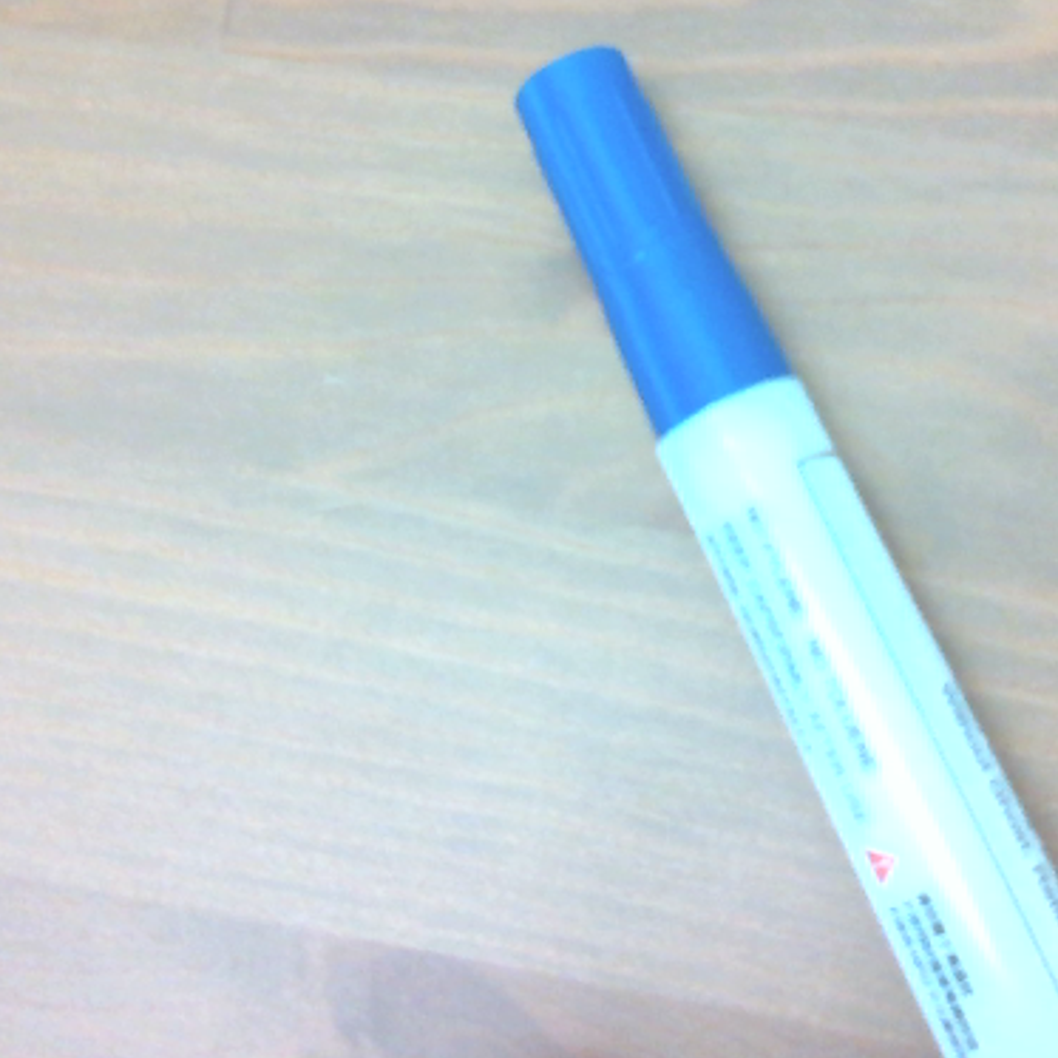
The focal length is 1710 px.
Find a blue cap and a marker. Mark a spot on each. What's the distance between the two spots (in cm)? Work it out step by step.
Blue cap: pixel (696, 341), depth: about 16.8 cm
Marker: pixel (1002, 971), depth: about 15.3 cm
Gap across the image: about 6.2 cm
Depth gap = 16.8 - 15.3 = 1.5 cm
Distance = sqrt(gap across the image^2 + depth gap^2) = sqrt(6.2^2 + 1.5^2) = 6.4 cm
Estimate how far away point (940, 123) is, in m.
0.185
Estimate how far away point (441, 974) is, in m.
0.174
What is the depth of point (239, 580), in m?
0.183
